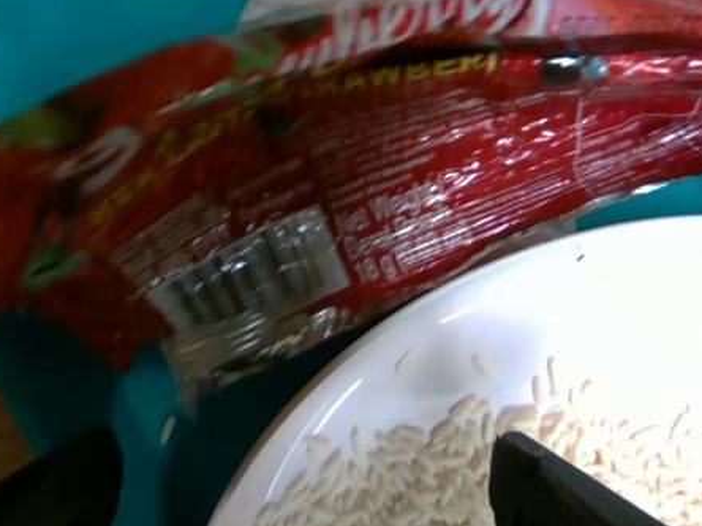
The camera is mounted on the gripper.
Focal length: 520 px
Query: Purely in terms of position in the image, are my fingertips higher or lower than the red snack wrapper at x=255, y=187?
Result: lower
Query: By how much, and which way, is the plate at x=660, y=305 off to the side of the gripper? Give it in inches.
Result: right: 2.8
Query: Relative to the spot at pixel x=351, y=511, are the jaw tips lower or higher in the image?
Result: higher
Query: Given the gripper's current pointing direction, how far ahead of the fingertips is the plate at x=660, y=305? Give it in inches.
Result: 0.7
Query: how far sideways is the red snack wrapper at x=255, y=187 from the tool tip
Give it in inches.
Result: left: 0.3
